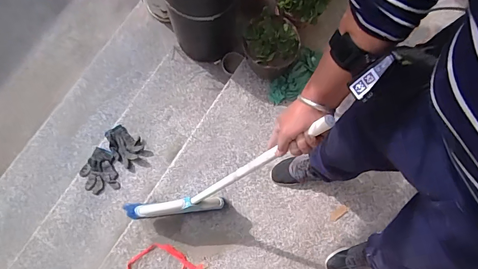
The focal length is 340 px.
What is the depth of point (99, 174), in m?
1.347
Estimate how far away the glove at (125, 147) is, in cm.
138.4
